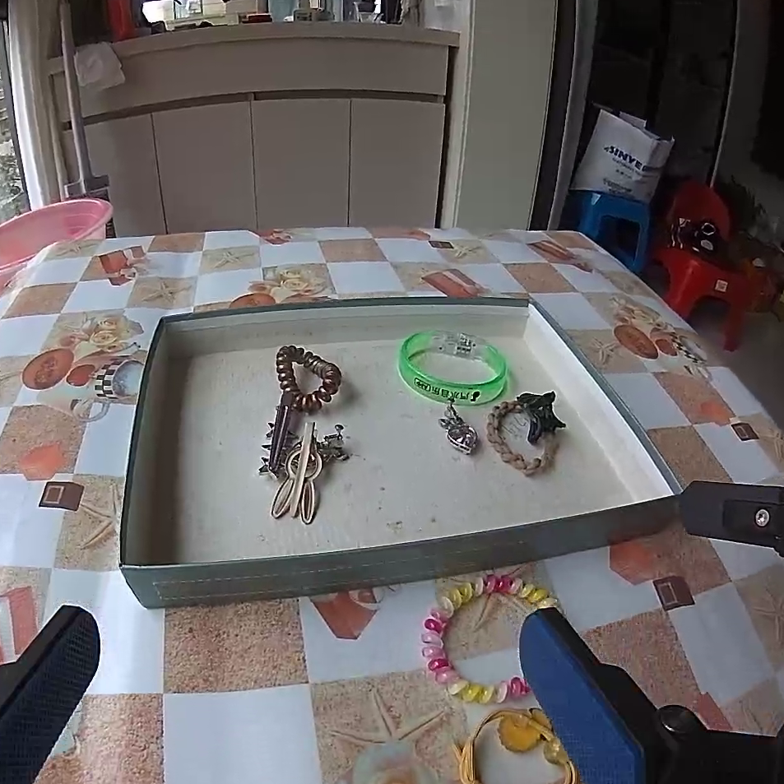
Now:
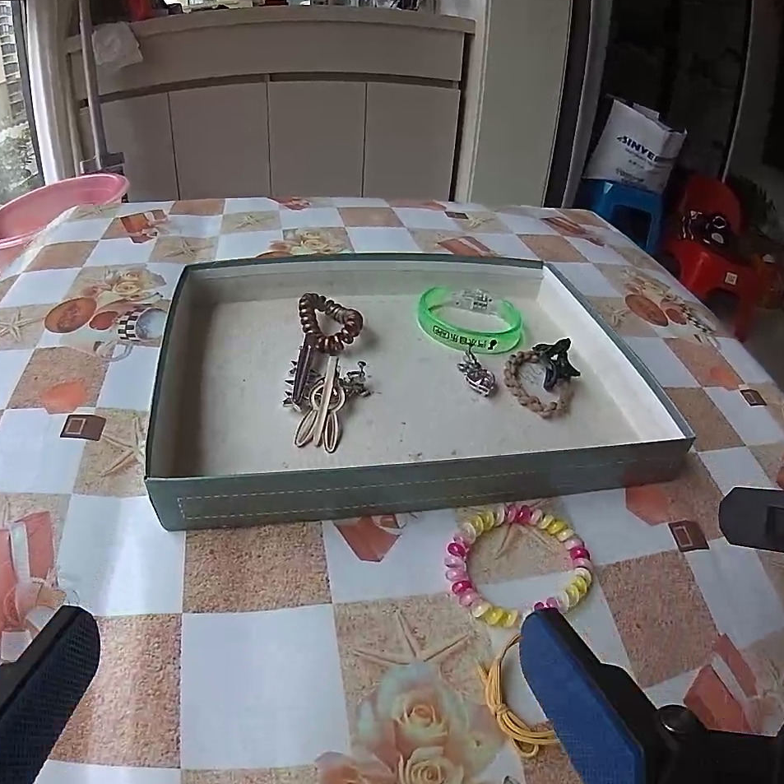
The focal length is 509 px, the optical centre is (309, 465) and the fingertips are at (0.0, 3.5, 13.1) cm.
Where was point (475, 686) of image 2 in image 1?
[450, 763]
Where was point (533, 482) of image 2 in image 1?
[513, 551]
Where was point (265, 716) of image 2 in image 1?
out of view
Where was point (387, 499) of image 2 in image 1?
[365, 574]
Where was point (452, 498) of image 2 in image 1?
[431, 571]
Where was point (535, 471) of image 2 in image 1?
[515, 542]
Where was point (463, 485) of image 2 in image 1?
[442, 558]
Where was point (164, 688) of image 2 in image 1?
[149, 767]
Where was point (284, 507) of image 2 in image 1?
[260, 589]
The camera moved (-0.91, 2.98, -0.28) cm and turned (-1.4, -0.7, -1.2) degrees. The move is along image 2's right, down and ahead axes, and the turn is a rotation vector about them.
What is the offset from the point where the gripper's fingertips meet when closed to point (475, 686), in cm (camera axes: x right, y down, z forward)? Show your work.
Match in image 1: (450, 763)
Lens distortion: too large to triangulate
Depth ≈ 18.0 cm
Right of the camera ≈ 6.6 cm
Down from the camera ≈ 8.8 cm
Offset = (right, down, depth) - fingertips = (6.6, 8.8, 18.0) - (0.0, 3.5, 13.1) = (6.6, 5.3, 4.9) cm
Between the fingers? no
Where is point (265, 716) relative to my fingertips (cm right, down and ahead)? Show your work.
Match in image 1: out of view, so can't triangulate
Depth ≈ 17.4 cm
Right of the camera ≈ -1.7 cm
Down from the camera ≈ 9.5 cm
Offset = (right, down, depth) - fingertips = (-1.7, 9.5, 17.4) - (0.0, 3.5, 13.1) = (-1.7, 6.0, 4.3) cm
Between the fingers? no
